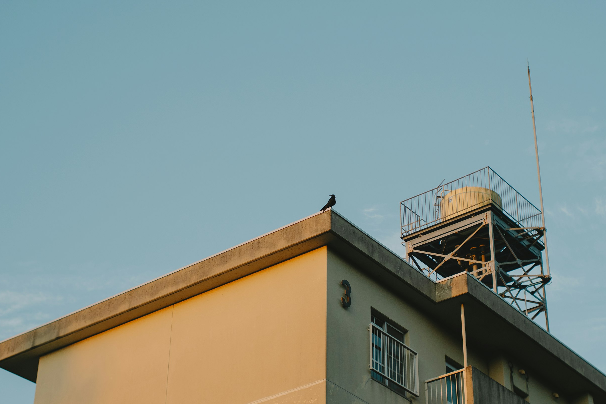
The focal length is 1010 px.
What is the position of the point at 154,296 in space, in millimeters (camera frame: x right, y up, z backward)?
(-3604, -2288, -24590)

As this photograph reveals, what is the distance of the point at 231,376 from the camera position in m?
22.2

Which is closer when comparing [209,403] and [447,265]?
[209,403]

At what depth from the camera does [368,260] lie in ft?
73.9

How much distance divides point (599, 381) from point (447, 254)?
9.34m

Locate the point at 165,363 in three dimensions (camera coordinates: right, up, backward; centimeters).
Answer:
(-324, -383, -2388)

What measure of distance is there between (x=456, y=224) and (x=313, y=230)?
48.7 ft

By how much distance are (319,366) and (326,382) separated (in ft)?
1.39

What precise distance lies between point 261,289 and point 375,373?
127 inches

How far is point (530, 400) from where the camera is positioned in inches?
1048

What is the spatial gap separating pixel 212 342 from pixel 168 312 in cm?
203

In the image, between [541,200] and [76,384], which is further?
[541,200]

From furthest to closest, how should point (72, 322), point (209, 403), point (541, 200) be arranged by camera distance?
point (541, 200), point (72, 322), point (209, 403)

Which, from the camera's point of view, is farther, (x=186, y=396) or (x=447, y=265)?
(x=447, y=265)

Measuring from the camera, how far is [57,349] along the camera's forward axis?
27038 millimetres

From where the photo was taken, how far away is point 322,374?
2053 cm

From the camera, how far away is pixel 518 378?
87.1 ft

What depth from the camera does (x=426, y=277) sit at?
79.5 feet

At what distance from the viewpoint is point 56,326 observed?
87.5 feet

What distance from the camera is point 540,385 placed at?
27.4 m

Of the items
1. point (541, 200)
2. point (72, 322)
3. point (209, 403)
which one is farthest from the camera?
point (541, 200)

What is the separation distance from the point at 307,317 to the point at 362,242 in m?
2.20

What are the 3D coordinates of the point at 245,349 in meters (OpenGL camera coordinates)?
(-1.27, -3.28, -22.35)
